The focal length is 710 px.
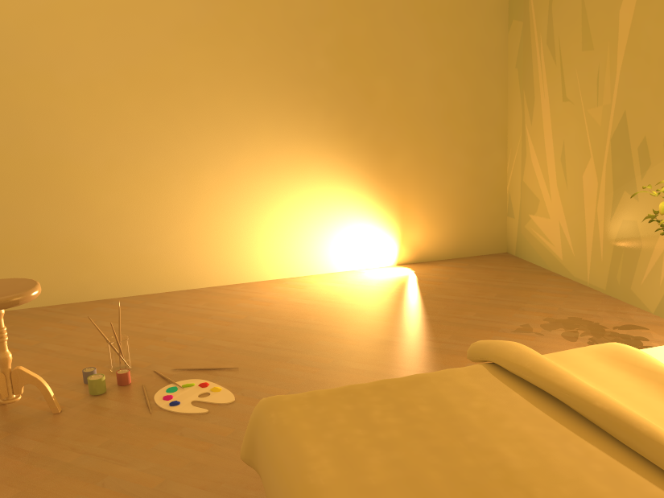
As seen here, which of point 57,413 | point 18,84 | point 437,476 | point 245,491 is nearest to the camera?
point 437,476

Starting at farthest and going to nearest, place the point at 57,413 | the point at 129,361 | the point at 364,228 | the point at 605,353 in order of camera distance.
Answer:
the point at 364,228, the point at 129,361, the point at 57,413, the point at 605,353

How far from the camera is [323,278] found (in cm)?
486

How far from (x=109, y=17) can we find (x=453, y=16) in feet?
7.35

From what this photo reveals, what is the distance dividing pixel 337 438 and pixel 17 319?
3151 mm

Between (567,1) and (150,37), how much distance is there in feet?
8.33

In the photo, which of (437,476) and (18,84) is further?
(18,84)

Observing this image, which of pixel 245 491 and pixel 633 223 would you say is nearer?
pixel 245 491

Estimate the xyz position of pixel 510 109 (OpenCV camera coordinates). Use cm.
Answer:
(128, -100, 506)

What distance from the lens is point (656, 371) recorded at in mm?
1994

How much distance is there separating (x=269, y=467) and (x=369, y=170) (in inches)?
133

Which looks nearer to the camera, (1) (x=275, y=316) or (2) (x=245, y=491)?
(2) (x=245, y=491)

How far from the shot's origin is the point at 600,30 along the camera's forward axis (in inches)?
158

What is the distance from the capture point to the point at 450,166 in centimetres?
508

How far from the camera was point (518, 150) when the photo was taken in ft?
16.5

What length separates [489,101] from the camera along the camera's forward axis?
5.06m

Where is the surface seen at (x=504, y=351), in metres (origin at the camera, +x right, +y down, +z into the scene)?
(0.52, 0.31, 2.14)

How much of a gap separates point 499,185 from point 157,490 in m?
3.59

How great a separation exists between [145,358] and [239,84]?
75.6 inches

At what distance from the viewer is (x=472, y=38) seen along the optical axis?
16.2ft

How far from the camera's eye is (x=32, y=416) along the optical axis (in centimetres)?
298

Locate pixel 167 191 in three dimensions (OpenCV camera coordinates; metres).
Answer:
(-1.06, -0.37, 4.60)

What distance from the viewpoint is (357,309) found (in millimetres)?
4162
